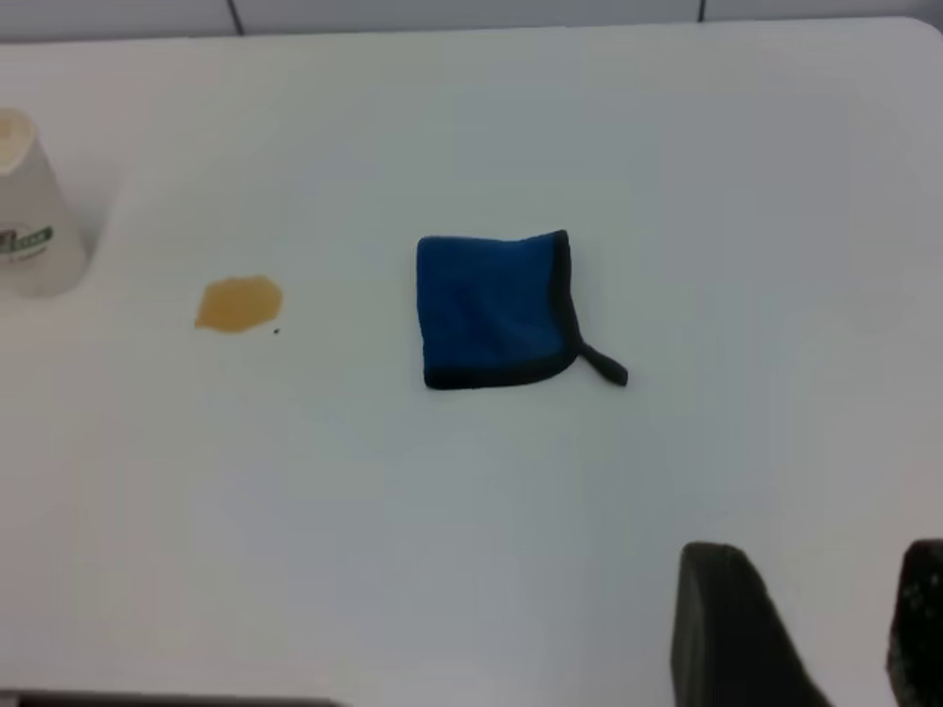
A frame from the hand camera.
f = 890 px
For the stain at (237,302), is its width over 2.7 centimeters? (Y/N)
=> Y
Find the distance between the stain at (237,302) and the camera. I need it in cm.
=> around 62.3 centimeters
